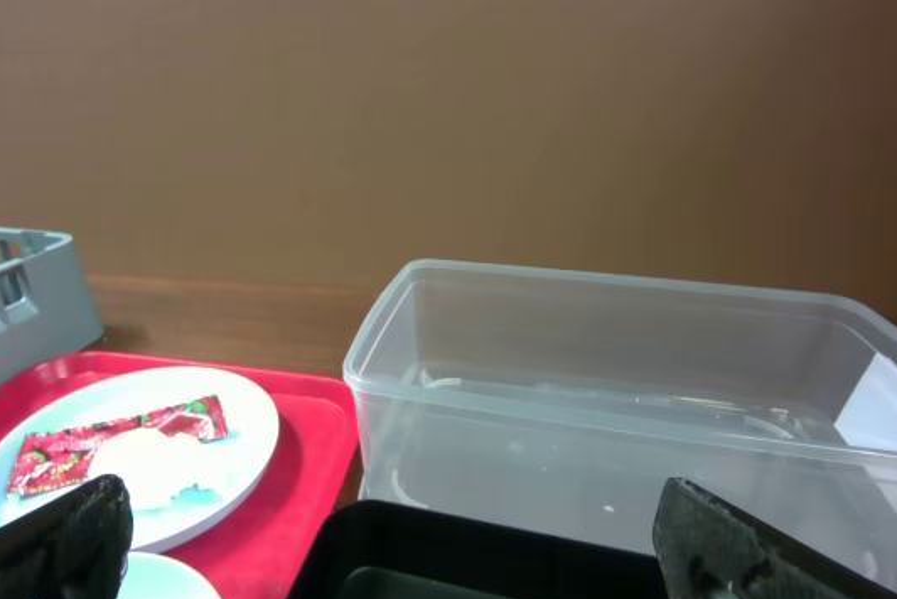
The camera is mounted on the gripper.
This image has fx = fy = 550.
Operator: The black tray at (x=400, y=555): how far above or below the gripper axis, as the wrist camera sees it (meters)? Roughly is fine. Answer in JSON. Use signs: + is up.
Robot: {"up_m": -0.17}
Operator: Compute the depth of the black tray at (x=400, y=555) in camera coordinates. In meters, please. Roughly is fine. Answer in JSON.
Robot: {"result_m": 0.29}
